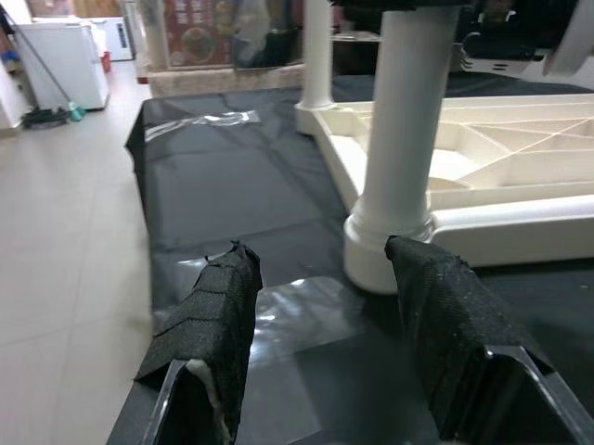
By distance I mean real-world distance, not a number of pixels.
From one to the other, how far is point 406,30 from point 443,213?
0.385 ft

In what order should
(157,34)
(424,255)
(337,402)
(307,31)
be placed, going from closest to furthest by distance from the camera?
(424,255) → (337,402) → (307,31) → (157,34)

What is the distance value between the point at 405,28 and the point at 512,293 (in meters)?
0.167

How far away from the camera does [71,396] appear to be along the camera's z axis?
93.5 cm

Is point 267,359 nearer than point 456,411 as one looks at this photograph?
No

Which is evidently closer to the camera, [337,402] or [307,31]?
[337,402]

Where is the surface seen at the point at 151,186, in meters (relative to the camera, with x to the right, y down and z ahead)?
(-0.151, -0.036, 0.382)

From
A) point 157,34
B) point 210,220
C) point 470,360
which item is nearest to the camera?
point 470,360

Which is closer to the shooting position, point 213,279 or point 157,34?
point 213,279

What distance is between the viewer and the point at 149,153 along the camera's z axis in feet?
1.534

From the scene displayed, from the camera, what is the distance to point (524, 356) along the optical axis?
5.9 cm

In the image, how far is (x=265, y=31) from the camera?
1.082 m

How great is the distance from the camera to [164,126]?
555mm

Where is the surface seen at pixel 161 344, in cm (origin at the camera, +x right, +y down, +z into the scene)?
(-2.4, 2.1, 6.5)

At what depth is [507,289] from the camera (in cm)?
23.4

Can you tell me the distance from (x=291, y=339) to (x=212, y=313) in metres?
0.141

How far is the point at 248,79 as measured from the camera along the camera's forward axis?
43.63 inches

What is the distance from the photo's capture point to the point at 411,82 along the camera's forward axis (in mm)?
173

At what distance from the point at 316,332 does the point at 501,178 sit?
21.6 cm

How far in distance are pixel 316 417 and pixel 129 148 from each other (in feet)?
2.575

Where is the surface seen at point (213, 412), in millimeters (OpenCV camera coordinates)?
(-15, 33, 66)

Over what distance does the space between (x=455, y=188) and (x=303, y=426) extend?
0.195m

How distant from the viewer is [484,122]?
45.6 cm
